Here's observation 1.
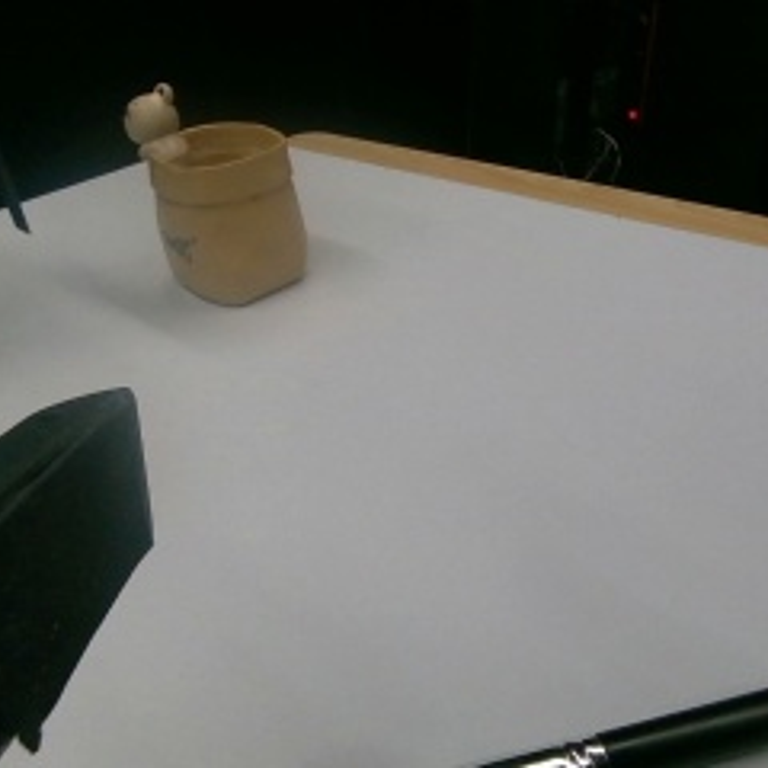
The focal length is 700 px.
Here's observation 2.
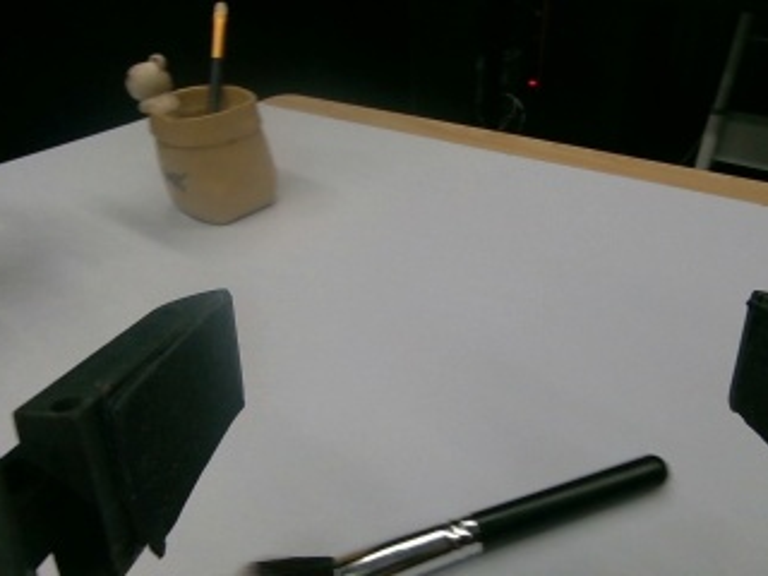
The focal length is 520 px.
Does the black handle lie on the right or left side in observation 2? right
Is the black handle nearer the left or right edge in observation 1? right
